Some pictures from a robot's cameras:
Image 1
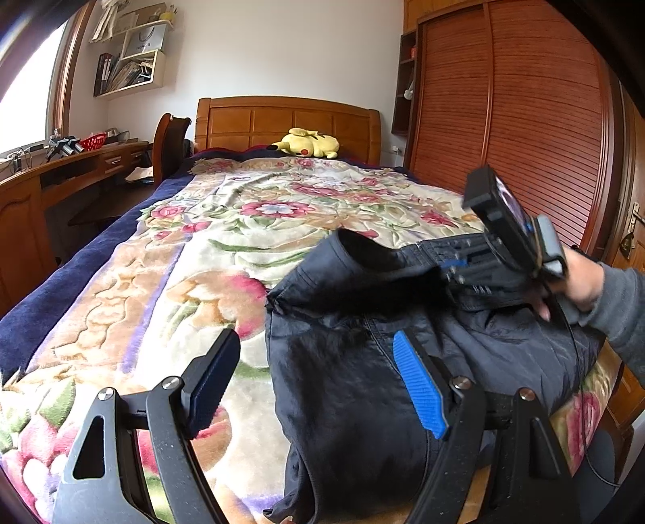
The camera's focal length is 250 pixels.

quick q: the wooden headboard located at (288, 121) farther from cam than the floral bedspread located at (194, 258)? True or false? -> True
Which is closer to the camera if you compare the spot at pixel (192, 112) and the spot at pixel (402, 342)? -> The spot at pixel (402, 342)
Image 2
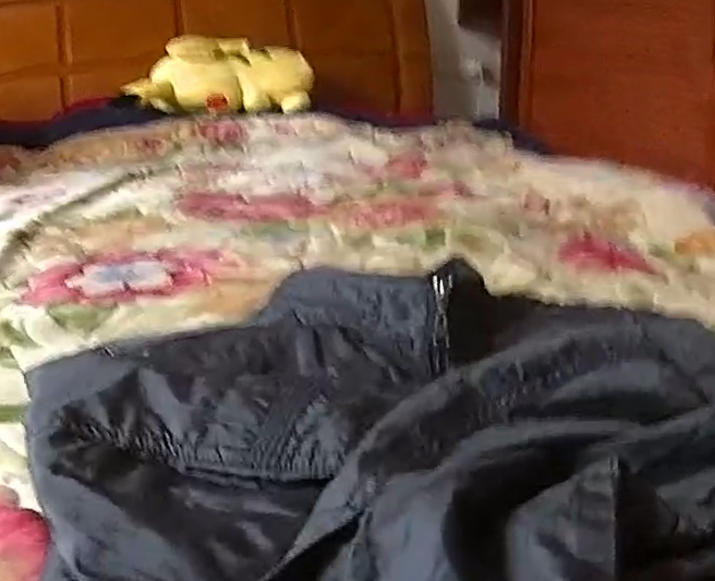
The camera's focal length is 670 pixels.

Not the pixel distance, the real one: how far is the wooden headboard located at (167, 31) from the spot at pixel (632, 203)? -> 49.7 inches
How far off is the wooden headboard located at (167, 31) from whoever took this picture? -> 64.8 inches
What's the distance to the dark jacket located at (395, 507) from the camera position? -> 9.1 inches
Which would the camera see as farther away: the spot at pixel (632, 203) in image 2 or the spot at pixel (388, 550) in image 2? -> The spot at pixel (632, 203) in image 2
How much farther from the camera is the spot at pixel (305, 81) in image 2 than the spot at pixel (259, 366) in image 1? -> 54.0 inches
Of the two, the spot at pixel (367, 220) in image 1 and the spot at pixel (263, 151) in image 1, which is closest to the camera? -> The spot at pixel (367, 220) in image 1
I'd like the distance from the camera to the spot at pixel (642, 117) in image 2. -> 51.6 inches
